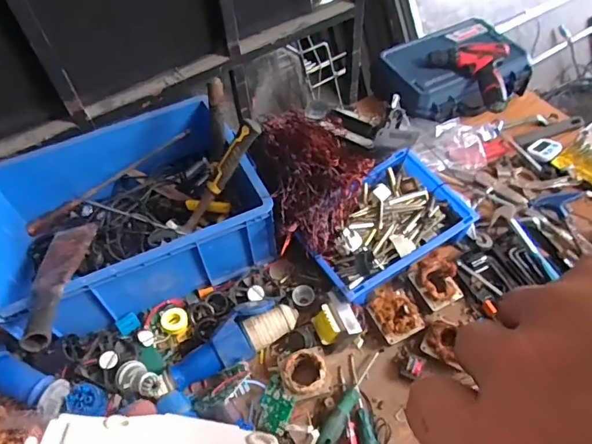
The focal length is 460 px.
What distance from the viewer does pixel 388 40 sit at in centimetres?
198.6

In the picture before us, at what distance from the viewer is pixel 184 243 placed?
0.785 m

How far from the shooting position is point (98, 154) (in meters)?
0.996

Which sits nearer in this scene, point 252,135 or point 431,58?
point 252,135

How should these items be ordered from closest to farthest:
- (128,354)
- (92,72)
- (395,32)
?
(128,354)
(92,72)
(395,32)

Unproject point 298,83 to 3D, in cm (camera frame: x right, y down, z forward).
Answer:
(0.8, -46.9, 157.2)

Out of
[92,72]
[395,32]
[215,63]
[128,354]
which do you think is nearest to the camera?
[128,354]

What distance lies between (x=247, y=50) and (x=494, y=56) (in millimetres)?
600

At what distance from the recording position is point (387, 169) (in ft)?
3.167

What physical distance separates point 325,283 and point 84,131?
600mm

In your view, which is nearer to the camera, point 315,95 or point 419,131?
point 419,131

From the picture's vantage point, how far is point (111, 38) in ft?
3.008

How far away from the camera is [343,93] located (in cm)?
165.1

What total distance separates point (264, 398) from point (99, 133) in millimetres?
638

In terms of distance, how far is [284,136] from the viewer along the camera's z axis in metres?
0.888

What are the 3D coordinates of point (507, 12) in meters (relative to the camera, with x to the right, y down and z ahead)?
(0.933, -0.924, 2.050)

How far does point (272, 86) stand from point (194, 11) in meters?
0.616

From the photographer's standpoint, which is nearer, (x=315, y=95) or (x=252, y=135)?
(x=252, y=135)

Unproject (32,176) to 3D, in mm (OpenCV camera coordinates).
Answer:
(-549, -94, 967)

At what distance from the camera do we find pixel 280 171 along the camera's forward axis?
0.847 m

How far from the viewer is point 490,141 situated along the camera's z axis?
1134 mm

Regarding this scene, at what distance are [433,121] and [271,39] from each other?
0.439m

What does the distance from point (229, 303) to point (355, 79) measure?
83.9cm
